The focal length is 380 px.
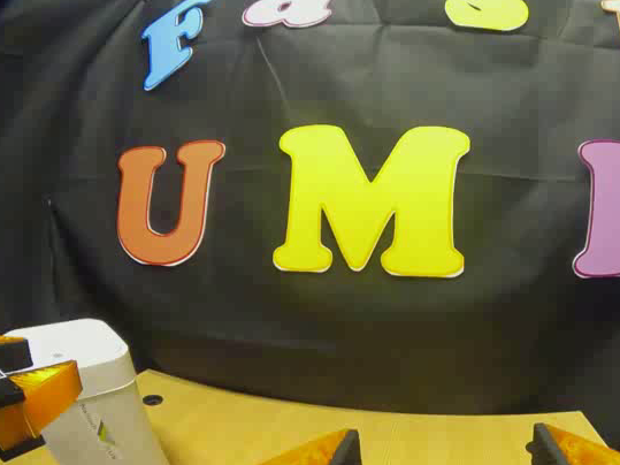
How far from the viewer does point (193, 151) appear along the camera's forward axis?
0.802 meters

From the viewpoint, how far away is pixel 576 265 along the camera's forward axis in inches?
20.30

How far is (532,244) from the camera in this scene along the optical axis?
21.62 inches

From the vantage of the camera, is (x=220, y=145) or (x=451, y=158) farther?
(x=220, y=145)

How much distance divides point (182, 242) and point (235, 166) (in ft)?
0.702

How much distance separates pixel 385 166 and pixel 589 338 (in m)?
0.539

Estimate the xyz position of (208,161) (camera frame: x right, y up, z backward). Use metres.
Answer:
(-0.233, 0.174, -0.785)

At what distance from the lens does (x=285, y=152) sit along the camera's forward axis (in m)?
0.724

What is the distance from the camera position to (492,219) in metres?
0.579

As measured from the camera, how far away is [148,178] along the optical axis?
0.836 meters

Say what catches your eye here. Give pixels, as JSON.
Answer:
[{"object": "bin", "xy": [96, 417]}]

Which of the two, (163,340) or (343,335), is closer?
(343,335)

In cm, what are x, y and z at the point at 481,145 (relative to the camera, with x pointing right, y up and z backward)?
(29.6, 18.6, -59.7)

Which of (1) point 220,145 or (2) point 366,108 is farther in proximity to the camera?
(1) point 220,145

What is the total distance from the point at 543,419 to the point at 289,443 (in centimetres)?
50.5

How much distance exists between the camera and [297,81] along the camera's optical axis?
0.736 m

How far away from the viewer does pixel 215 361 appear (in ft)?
2.556

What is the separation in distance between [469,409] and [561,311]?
11.82 inches
